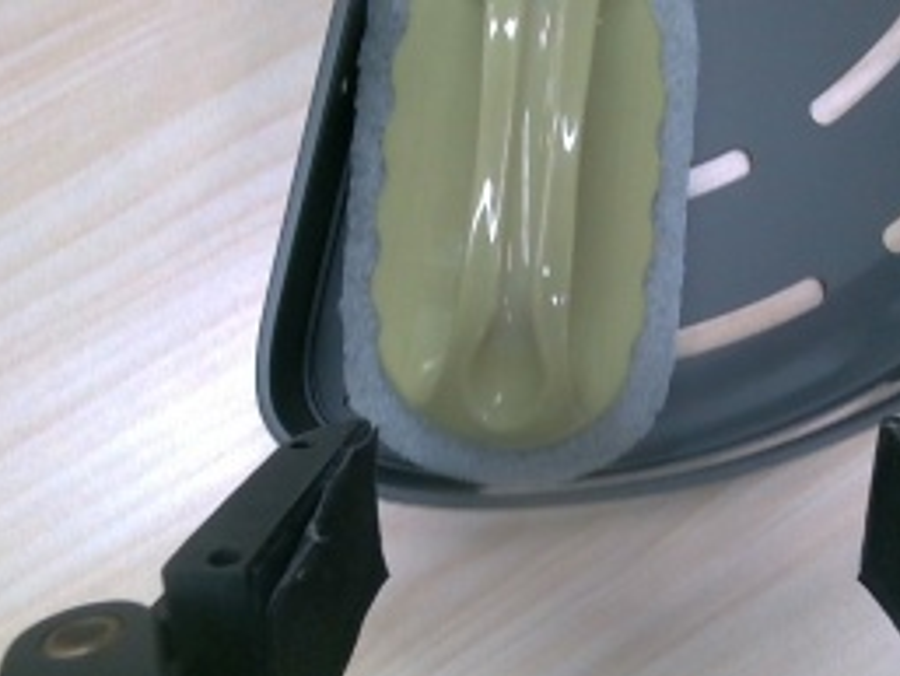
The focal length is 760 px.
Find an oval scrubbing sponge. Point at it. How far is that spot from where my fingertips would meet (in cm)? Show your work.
Where the fingertips would meet: at (618, 464), depth ≈ 11.2 cm
Oval scrubbing sponge: at (527, 96), depth ≈ 15.8 cm
Forward = object depth − fingertip depth = 15.8 − 11.2 = 4.6 cm
Right of the fingertips ≈ -1.5 cm
Down from the fingertips ≈ -7.4 cm
Distance = √(forward² + right² + down²) = √(4.6² + (-1.5)² + (-7.4)²) = 8.8 cm
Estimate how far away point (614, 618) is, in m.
0.208
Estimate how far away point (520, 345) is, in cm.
16.0
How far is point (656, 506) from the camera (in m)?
0.208
